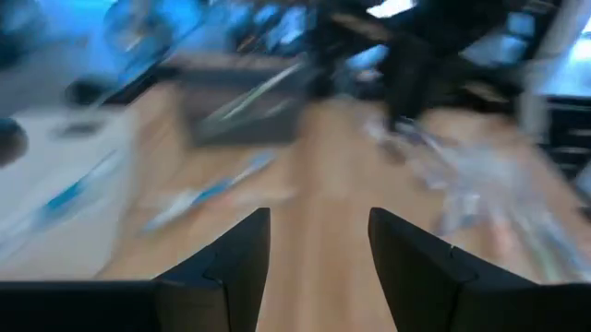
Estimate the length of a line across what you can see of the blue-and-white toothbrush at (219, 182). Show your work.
True size ≈ 19.9 cm
Opposite edges: (145, 225), (273, 152)
Size in pixels = √((273 - 145)² + (225 - 152)²) = 147 px
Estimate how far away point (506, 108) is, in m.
0.581
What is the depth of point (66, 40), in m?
3.337
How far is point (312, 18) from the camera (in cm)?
54.2
